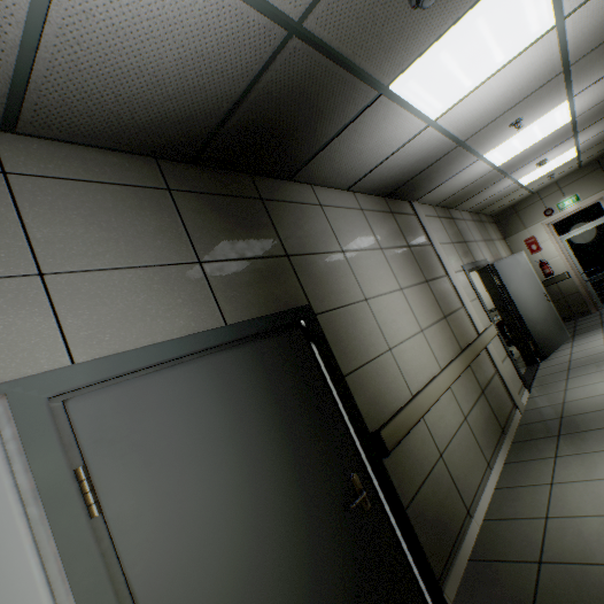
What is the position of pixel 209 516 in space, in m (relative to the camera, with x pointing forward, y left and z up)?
(1.52, 0.40, -0.92)

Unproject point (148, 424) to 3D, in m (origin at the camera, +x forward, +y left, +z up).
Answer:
(1.50, 0.65, -0.52)

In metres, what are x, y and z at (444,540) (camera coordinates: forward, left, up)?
(2.65, -1.04, -1.74)

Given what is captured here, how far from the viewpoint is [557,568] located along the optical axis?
91.4 inches

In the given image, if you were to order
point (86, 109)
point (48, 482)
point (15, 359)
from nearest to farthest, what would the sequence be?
point (48, 482) → point (15, 359) → point (86, 109)

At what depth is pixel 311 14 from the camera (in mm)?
1794

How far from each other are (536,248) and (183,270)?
1041 centimetres

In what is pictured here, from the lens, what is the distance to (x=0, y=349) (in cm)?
126

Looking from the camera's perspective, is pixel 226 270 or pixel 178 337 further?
pixel 226 270

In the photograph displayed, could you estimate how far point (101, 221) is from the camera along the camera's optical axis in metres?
1.77

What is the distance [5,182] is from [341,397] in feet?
7.00

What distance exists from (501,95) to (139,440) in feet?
13.3

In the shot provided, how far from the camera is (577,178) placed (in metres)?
9.25

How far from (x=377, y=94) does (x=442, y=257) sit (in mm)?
3234

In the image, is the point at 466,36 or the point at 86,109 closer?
the point at 86,109

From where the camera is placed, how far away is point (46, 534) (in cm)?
82

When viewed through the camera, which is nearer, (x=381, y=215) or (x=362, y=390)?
(x=362, y=390)

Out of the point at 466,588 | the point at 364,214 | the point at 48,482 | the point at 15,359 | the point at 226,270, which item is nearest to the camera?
the point at 48,482

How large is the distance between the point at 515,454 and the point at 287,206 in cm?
355

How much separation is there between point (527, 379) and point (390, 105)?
5409 millimetres

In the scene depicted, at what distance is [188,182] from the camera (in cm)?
234

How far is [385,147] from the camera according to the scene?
3451 mm

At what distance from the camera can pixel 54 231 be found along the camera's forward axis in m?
1.58
